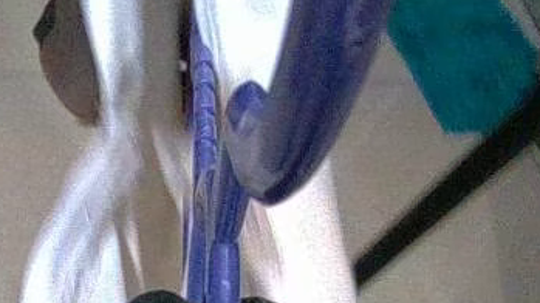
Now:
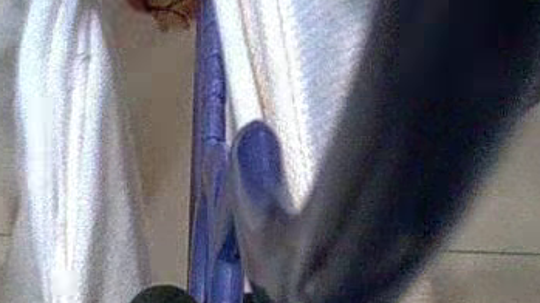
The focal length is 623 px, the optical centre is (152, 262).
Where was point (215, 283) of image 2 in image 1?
on the gripper
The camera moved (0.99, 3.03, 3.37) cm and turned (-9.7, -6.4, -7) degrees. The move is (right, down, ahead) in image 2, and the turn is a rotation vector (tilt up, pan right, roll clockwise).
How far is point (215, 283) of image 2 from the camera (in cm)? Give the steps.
Same point in image 1: it moves with the camera, so can't triangulate
Estimated depth ~ 8.1 cm
